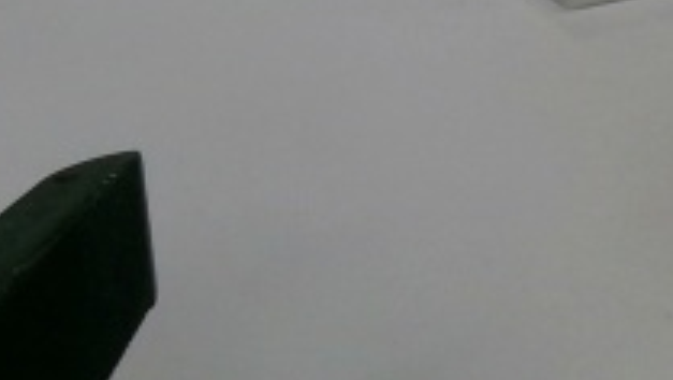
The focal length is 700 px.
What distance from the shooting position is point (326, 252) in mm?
230

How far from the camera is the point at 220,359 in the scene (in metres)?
0.199

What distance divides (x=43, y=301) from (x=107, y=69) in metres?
0.232

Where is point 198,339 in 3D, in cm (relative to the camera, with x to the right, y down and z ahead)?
(-3.8, 4.2, 20.3)

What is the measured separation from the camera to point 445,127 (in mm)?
282

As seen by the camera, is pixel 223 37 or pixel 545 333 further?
pixel 223 37

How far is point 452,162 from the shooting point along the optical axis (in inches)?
10.53

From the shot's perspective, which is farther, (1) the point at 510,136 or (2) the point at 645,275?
(1) the point at 510,136

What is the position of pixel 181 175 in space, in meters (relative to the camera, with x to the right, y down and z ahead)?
(-0.054, -0.005, 0.250)

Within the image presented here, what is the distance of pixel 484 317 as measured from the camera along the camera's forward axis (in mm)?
217

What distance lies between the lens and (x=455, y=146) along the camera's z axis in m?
0.275

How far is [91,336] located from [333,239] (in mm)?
152

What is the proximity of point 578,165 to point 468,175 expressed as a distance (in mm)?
48

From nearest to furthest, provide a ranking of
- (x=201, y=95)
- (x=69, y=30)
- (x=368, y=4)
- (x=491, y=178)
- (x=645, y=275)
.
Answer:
(x=645, y=275) → (x=491, y=178) → (x=201, y=95) → (x=69, y=30) → (x=368, y=4)

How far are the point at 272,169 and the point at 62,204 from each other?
0.173 meters

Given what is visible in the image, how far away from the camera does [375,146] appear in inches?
10.65

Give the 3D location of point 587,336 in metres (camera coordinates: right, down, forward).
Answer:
(0.078, 0.045, 0.215)

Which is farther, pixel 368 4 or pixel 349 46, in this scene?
pixel 368 4

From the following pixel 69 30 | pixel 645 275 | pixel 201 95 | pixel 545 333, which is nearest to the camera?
pixel 545 333

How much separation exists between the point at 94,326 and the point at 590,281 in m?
0.184

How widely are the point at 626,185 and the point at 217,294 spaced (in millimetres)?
162

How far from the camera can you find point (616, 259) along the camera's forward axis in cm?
23.8

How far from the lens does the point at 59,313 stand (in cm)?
7.8
